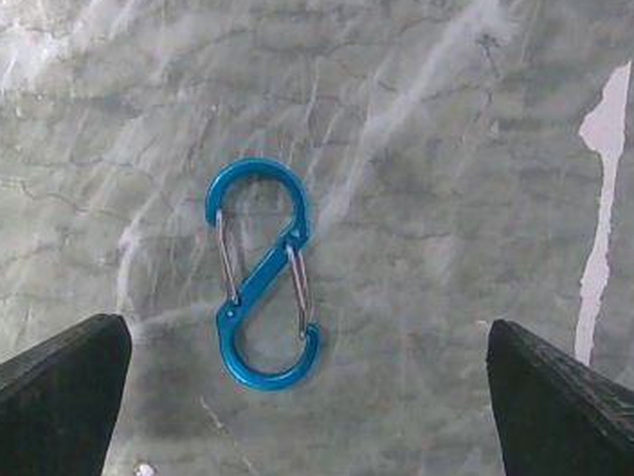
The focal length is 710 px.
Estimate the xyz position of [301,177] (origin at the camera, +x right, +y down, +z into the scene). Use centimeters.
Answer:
(-0.3, -1.4, 16.1)

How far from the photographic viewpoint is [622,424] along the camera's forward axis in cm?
9.2

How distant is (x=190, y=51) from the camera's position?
0.519 ft

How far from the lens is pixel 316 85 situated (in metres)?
0.159

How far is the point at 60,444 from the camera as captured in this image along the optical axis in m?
0.120

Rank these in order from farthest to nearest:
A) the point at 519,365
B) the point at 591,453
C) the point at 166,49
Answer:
1. the point at 166,49
2. the point at 519,365
3. the point at 591,453

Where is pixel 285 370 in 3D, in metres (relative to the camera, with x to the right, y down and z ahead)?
(-0.007, 0.031, 0.164)

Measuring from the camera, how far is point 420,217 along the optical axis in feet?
0.530

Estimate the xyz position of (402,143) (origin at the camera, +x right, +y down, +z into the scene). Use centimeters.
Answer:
(1.9, -2.1, 16.0)

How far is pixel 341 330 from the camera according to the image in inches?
6.43

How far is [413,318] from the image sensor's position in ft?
0.536

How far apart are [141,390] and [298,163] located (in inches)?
2.51

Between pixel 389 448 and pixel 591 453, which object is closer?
pixel 591 453

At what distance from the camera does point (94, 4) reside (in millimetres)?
157

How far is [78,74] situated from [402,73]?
0.237 ft

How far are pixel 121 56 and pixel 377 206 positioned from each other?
0.066 meters

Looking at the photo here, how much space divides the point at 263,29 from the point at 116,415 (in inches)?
3.54

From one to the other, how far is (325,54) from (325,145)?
0.066 feet

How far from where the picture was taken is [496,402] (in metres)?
0.143

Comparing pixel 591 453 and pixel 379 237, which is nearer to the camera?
pixel 591 453

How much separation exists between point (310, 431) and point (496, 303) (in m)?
0.053

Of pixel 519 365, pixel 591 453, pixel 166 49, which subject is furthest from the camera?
pixel 166 49
